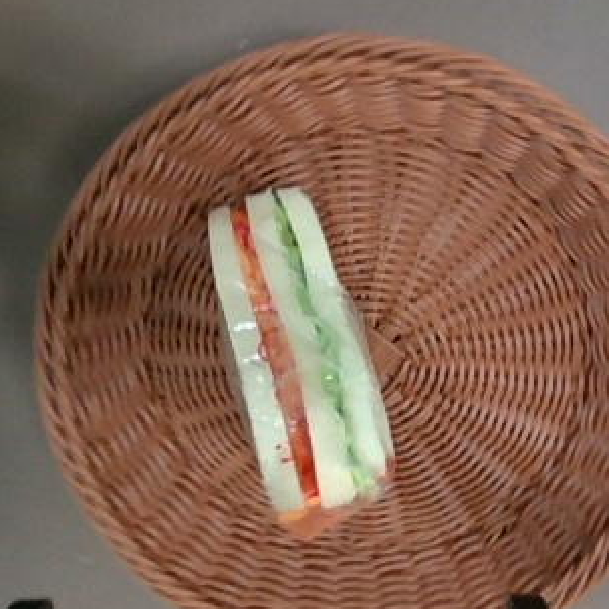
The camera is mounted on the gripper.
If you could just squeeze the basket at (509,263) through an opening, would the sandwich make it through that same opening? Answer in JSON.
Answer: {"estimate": "yes"}
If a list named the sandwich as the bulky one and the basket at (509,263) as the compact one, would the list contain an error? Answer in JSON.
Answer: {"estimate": "yes"}
